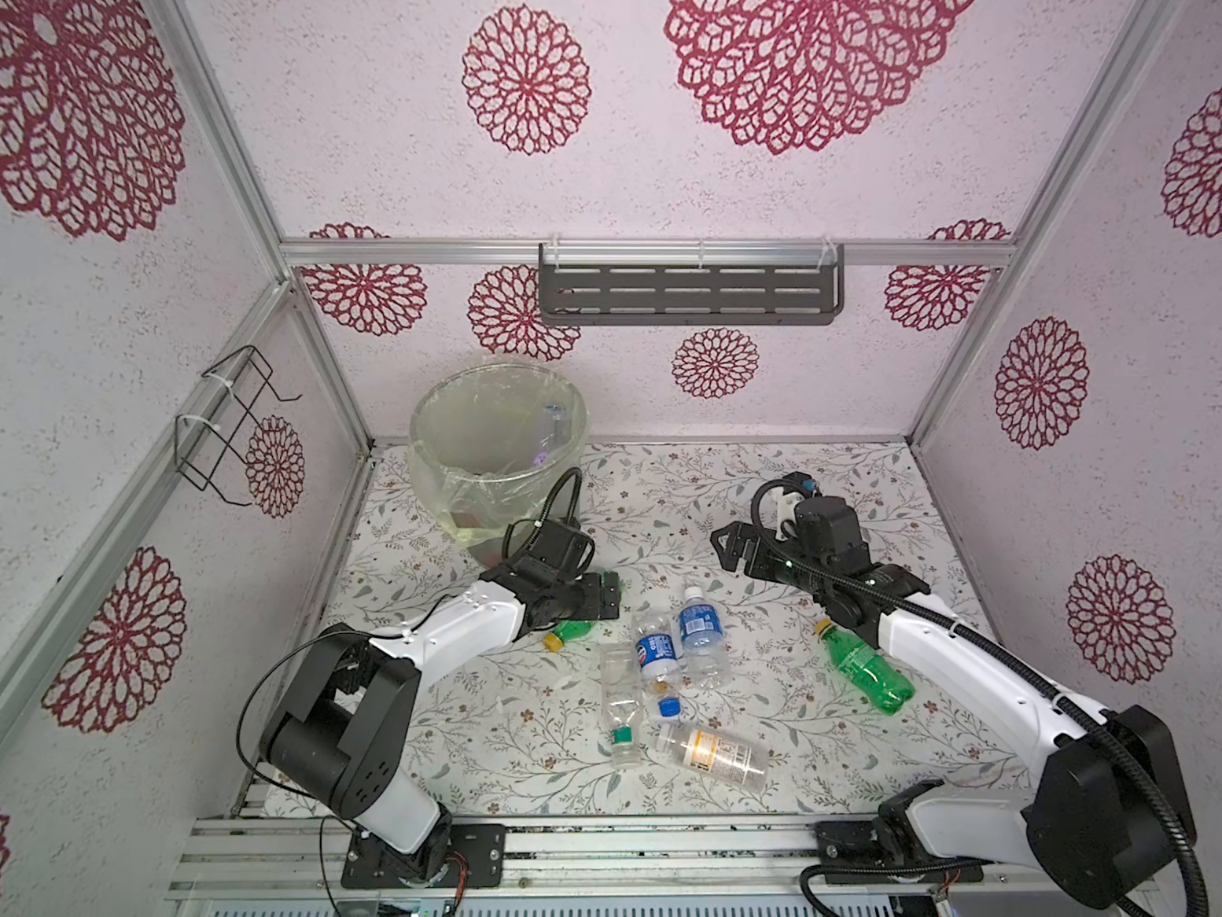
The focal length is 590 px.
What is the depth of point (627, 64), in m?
0.769
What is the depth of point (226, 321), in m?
0.851
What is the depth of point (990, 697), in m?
0.485
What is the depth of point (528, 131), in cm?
82.8
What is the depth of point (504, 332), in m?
1.084
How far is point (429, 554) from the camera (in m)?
1.052
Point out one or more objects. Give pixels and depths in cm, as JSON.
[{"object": "Pocari bottle white cap", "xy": [702, 658], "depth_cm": 93.4}, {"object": "clear bottle green cap", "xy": [622, 658], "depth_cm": 88.2}, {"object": "Pocari bottle blue cap", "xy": [654, 644], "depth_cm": 88.1}]
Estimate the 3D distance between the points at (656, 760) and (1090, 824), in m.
0.524
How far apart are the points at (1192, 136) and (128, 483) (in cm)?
130.2
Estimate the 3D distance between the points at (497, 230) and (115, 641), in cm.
75.3
